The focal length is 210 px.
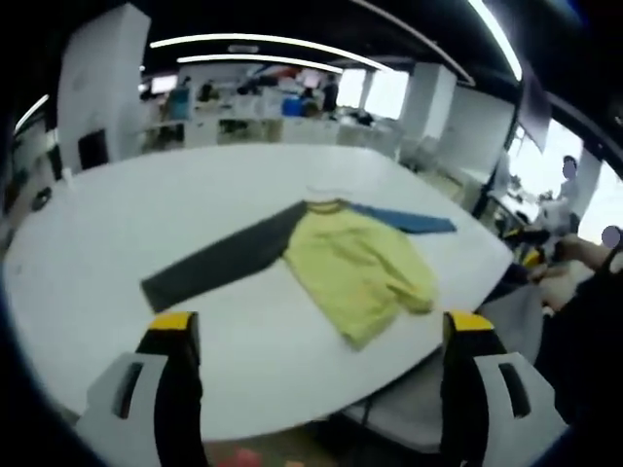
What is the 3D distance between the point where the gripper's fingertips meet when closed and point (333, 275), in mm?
286

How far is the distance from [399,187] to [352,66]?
6.080 metres

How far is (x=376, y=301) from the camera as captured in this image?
369 mm

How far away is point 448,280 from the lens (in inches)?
17.40

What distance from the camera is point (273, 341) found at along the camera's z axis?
274 mm

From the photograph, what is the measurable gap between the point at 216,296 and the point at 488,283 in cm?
69.9

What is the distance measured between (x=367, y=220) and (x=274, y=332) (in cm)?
41.5

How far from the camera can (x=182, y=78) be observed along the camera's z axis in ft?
9.723

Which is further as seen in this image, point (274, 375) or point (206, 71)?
point (206, 71)

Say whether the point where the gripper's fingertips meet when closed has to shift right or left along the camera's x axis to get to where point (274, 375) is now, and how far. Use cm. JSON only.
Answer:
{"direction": "left", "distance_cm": 6.1}

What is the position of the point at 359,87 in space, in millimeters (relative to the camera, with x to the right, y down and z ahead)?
(1187, -4131, 4986)

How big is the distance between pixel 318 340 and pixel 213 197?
0.496 m

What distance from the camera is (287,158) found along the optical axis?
933 millimetres

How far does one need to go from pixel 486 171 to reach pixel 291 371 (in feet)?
16.939

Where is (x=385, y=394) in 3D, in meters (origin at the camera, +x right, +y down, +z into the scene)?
(0.101, 0.253, 0.225)

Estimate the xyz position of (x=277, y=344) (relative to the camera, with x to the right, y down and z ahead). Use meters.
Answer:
(-0.062, 0.177, 0.272)

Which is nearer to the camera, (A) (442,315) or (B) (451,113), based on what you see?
(A) (442,315)

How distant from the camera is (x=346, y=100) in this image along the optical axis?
5.187 meters

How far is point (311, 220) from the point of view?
0.546 meters

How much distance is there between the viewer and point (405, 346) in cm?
29.4

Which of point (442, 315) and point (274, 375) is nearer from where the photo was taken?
point (274, 375)

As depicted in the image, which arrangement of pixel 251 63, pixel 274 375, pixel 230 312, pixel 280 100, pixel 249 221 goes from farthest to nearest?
pixel 251 63, pixel 280 100, pixel 249 221, pixel 230 312, pixel 274 375

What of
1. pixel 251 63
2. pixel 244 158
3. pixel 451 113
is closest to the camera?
pixel 244 158

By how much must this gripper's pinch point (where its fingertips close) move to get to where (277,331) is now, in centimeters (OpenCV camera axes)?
(-6.2, 11.2, 16.6)

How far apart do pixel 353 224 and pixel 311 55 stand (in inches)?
242.62

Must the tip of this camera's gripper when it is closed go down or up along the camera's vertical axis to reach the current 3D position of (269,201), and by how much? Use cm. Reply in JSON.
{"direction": "up", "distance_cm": 12.6}

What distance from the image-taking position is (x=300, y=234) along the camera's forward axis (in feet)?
1.598
